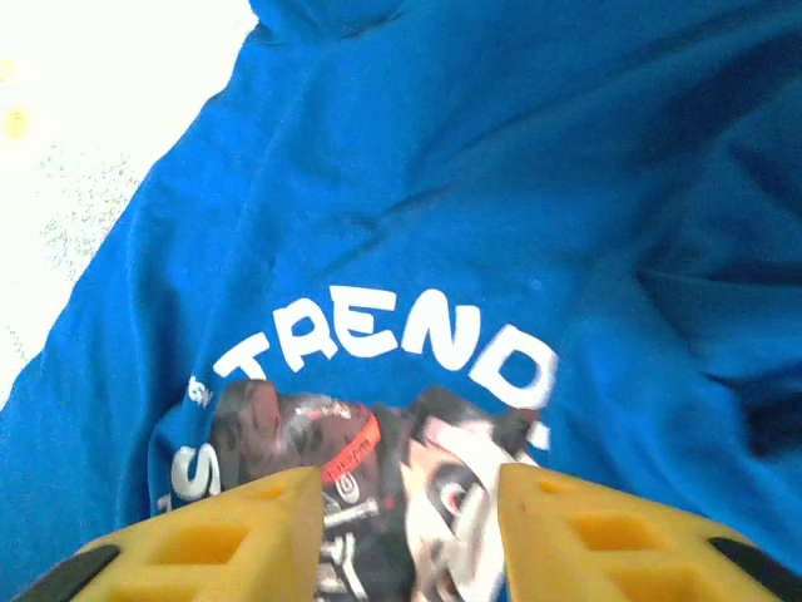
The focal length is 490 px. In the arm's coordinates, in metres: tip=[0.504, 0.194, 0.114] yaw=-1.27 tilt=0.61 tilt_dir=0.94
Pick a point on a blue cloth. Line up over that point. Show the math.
Blue cloth: at (578, 172)
Spot straight below the gripper: (506, 406)
Offset right in the image ≈ 0.028 m
Offset up in the image ≈ 0.083 m
Image right, in the arm's axes = (cos(yaw), sin(yaw)) = (cos(-1.27), sin(-1.27)) = (0.296, -0.955)
Image up, in the arm's axes = (-sin(yaw), cos(yaw)) = (0.955, 0.296)
Move = offset right * image right + offset up * image up = 0.028 * (0.296, -0.955) + 0.083 * (0.955, 0.296) = (0.088, -0.002) m
Target = tip + move = (0.504, 0.194) + (0.088, -0.002) = (0.592, 0.192) m
Length of the move = sqrt(0.088^2 + (-0.002)^2) = 0.088 m
Lined up already (within 0.02 m)? 0.088 >= 0.02, so no
